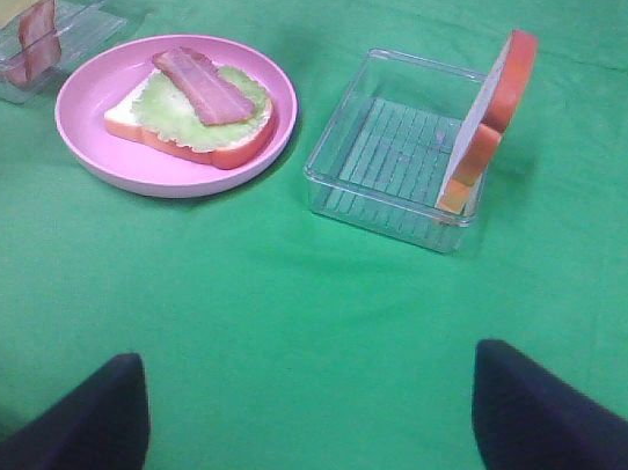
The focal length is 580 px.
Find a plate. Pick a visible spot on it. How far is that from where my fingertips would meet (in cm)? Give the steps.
Where the fingertips would meet: pixel (303, 386), depth ~ 12.0 cm
Plate: pixel (133, 167), depth ~ 48.9 cm
Ahead = object depth - fingertip depth = 48.9 - 12.0 = 36.9 cm
Right of the fingertips ~ -14.2 cm
Down from the fingertips ~ -8.9 cm
Distance = sqrt(ahead**2 + right**2 + down**2) = sqrt(36.9**2 + (-14.2)**2 + (-8.9)**2) = 40.5 cm
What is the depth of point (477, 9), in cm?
70.5
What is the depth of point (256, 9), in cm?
67.4
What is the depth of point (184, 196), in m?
0.461
